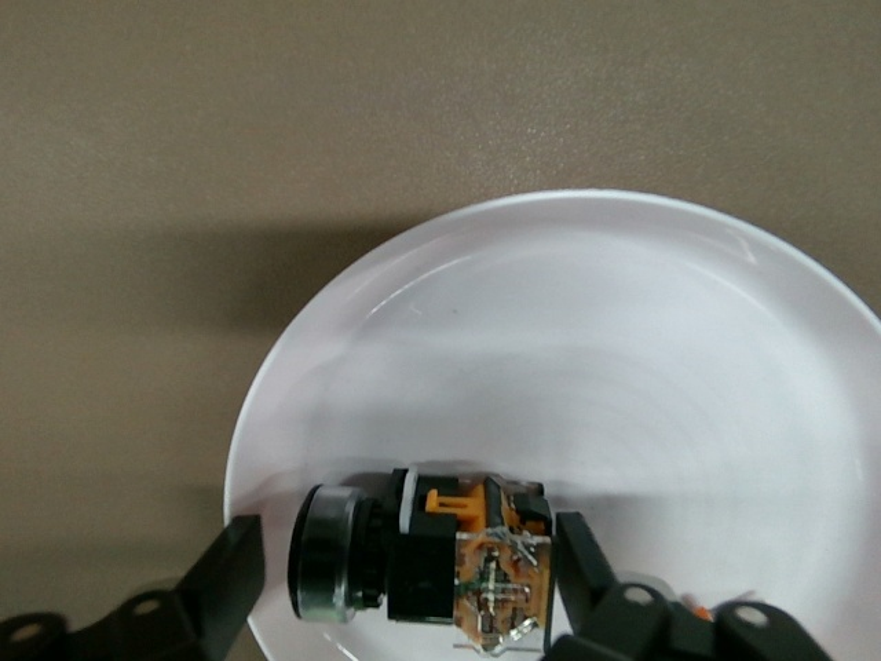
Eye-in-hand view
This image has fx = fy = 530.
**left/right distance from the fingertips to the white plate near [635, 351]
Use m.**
right 0.062

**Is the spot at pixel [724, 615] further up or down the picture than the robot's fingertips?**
down

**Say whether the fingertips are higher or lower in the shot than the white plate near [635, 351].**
lower

